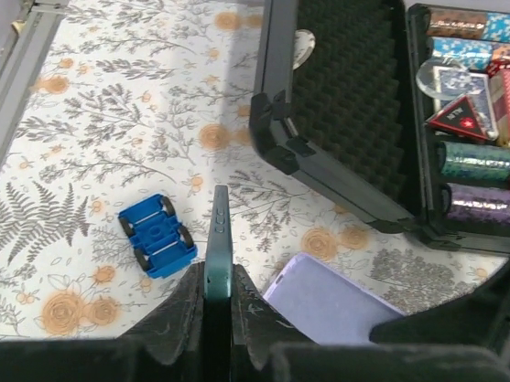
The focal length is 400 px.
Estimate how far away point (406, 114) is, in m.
0.441
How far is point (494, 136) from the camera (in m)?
0.424
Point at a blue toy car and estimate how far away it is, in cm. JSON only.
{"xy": [157, 236], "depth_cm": 39.7}
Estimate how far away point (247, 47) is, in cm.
54.8
